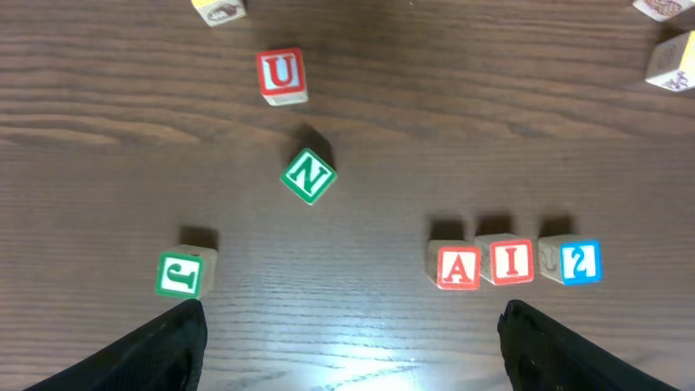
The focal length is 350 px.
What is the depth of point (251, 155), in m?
0.270
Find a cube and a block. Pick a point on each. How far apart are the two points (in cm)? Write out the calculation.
Cube: pixel (187, 261), depth ~ 24.1 cm
Block: pixel (280, 63), depth ~ 23.8 cm
Gap in the image plane ~ 14.9 cm
Depth gap = 24.1 - 23.8 = 0.3 cm
Total distance = sqrt(gap in the image plane**2 + depth gap**2) = sqrt(14.9**2 + 0.3**2) = 14.9 cm
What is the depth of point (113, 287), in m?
0.269
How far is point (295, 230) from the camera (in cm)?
27.4
